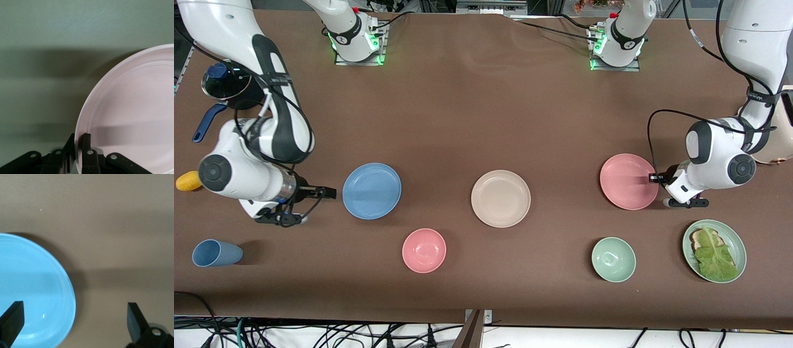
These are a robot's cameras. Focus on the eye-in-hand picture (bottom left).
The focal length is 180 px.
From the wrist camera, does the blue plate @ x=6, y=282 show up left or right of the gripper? left
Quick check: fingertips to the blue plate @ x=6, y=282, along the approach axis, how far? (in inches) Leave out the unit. 3.9
